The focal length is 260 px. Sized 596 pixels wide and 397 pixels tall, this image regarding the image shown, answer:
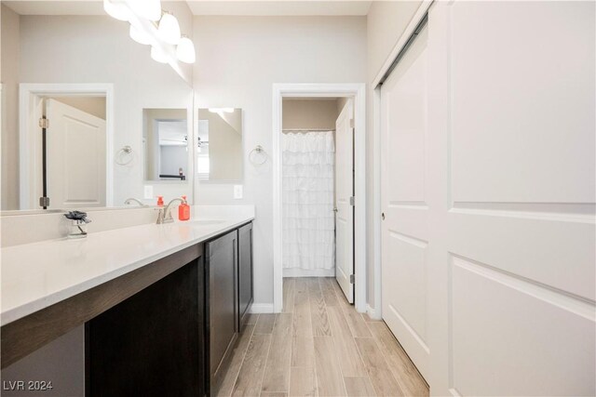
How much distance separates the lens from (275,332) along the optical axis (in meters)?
1.91

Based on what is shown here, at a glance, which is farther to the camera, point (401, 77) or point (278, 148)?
point (278, 148)

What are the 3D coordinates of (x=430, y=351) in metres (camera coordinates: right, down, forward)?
(0.64, 0.74, 1.22)

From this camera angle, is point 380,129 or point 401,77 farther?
point 380,129

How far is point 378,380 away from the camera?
4.53 ft

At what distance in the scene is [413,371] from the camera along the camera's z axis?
57.1 inches

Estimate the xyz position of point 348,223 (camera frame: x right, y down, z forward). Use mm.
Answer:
(480, 238, 2414)

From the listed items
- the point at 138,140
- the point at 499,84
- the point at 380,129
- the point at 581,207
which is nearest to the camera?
the point at 581,207

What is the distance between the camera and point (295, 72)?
226cm

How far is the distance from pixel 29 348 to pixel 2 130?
0.75 meters

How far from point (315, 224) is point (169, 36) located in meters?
2.45

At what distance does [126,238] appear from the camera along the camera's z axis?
103 cm

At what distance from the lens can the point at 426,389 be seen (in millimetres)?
1319

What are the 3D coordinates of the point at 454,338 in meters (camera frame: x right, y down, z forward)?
(0.64, 0.57, 1.04)

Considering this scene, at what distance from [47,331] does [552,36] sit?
1.27 m

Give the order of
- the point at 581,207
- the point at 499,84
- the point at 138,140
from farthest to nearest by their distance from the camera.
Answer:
the point at 138,140 > the point at 499,84 > the point at 581,207

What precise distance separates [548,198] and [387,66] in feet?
4.74

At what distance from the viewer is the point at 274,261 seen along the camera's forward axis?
88.1 inches

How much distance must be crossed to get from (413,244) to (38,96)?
1827 mm

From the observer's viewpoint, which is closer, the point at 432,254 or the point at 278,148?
the point at 432,254

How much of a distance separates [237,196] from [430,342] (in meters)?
1.71

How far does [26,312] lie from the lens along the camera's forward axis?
1.23 feet

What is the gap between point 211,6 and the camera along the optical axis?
84.3 inches
